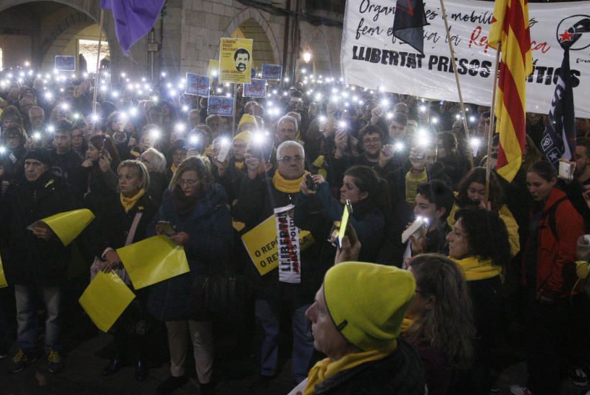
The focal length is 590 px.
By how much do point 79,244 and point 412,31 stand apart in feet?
11.0

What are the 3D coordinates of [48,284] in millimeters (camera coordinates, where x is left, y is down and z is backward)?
(1904, 673, -4625)

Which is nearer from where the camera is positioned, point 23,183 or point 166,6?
point 23,183

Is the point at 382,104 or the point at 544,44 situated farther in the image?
the point at 382,104

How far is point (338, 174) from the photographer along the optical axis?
20.5 feet

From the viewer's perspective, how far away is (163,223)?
421 centimetres

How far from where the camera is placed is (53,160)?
18.2ft

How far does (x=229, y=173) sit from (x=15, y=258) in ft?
6.76

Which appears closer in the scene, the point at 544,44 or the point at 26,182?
the point at 26,182

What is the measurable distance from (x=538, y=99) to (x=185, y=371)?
14.8 ft

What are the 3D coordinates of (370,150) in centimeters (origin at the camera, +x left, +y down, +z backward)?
(-77, -48, -606)

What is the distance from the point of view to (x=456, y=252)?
3220 millimetres

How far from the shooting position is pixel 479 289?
3158mm

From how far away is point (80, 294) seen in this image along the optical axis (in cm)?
560

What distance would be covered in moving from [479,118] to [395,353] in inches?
281

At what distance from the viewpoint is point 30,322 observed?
4.74 m

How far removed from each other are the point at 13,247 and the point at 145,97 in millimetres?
8401

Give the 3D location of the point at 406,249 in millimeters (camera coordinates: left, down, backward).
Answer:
(-757, 356, -4013)

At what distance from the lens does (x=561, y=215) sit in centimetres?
375

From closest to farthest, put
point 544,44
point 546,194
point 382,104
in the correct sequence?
point 546,194
point 544,44
point 382,104

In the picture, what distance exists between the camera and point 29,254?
15.2ft

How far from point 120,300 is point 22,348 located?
3.21 ft

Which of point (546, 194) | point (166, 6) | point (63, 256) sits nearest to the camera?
point (546, 194)
